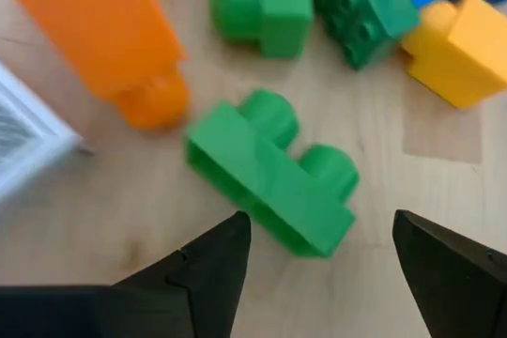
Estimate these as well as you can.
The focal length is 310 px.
<question>Is the yellow block at (468, 45) to the gripper's left or to its right? Answer in a sentence.</question>
<answer>In the photo, the yellow block at (468, 45) is found to the right of the gripper.</answer>
<question>Is the green block at (293, 192) left or right of the gripper, and by how much? Answer in a sentence.</question>
<answer>The lateral shift required before the jaws line up with the green block at (293, 192) is 1 cm left.</answer>
<question>Range to the green block at (293, 192)? Answer in a sentence.</question>
<answer>The depth at the green block at (293, 192) is 10 cm.</answer>
<question>Is the yellow block at (468, 45) still farther away than 11 cm along the line the tool tip is pointing?</question>
<answer>nope</answer>
